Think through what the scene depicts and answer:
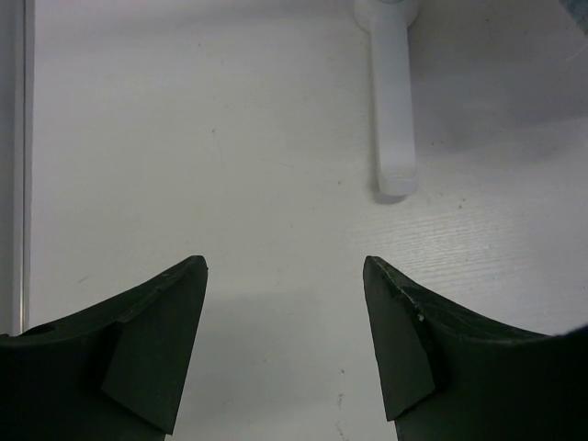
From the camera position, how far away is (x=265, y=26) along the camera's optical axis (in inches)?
13.57

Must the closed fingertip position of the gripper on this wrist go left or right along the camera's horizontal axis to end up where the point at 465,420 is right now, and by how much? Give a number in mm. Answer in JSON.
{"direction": "right", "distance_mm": 38}

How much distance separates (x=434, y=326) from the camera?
76 mm

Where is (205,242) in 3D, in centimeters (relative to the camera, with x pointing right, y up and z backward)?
(-7.8, -1.6, -30.8)

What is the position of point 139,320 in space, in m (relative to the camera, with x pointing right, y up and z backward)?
(-0.039, -0.024, -0.088)

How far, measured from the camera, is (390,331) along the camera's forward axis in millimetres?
108

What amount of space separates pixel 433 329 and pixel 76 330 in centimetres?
7.4

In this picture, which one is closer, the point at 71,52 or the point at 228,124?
the point at 228,124

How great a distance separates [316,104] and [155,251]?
194mm

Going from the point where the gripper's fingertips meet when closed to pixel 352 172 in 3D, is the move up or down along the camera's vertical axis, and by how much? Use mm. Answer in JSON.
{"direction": "up", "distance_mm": 61}

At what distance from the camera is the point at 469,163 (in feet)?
0.985

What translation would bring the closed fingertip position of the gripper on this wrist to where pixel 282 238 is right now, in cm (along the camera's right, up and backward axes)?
(-0.5, 0.4, -15.3)

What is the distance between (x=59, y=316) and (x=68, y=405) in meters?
0.297

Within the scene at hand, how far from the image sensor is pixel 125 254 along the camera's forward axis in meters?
0.312

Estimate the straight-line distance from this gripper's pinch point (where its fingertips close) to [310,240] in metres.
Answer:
0.152

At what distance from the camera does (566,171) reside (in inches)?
11.42

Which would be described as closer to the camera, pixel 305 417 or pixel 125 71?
pixel 305 417

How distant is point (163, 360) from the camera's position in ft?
0.342

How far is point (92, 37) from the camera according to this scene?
359mm

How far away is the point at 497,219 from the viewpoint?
289 mm

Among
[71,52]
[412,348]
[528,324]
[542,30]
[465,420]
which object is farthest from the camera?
[71,52]

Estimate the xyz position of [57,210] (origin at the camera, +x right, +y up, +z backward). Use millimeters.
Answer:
(-220, 11, -326)

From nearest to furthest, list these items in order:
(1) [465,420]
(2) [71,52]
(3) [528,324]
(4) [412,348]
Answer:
1. (1) [465,420]
2. (4) [412,348]
3. (3) [528,324]
4. (2) [71,52]

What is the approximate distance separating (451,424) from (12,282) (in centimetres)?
38.8

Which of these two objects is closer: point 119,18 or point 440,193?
point 440,193

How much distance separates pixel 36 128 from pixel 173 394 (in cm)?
35.3

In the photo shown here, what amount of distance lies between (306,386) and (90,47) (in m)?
0.382
